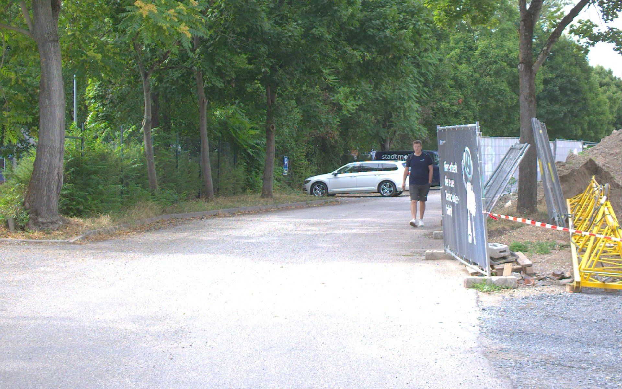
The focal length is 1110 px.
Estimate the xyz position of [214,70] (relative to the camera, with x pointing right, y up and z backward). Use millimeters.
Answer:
(-2504, 3165, -29594)

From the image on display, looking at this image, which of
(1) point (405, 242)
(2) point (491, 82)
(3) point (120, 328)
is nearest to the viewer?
(3) point (120, 328)

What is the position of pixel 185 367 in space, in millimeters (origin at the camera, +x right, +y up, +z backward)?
(-927, -1319, -8335)

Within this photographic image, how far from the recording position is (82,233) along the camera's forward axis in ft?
65.6

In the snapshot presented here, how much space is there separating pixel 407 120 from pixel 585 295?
42058 millimetres

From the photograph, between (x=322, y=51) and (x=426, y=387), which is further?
(x=322, y=51)

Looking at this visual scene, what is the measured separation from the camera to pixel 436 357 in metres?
8.90

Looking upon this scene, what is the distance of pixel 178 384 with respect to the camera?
25.3 feet

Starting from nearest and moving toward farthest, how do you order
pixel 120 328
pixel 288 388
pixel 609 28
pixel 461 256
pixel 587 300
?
1. pixel 288 388
2. pixel 120 328
3. pixel 587 300
4. pixel 461 256
5. pixel 609 28

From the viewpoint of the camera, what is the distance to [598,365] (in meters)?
8.63

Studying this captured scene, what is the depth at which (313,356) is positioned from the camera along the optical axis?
28.9ft

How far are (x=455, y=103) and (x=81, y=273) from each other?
175 feet

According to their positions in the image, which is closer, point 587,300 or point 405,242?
point 587,300

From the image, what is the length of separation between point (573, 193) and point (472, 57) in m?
48.6

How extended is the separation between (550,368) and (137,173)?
63.2 feet

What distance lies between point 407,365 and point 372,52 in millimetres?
25465

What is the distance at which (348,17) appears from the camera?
104 ft

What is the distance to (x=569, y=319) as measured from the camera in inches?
426

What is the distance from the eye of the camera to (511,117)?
2807 inches

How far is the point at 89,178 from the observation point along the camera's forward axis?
23134mm

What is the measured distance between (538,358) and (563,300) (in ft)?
11.8

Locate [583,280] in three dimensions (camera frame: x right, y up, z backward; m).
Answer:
(3.32, -1.08, -13.43)

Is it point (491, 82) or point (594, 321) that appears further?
point (491, 82)
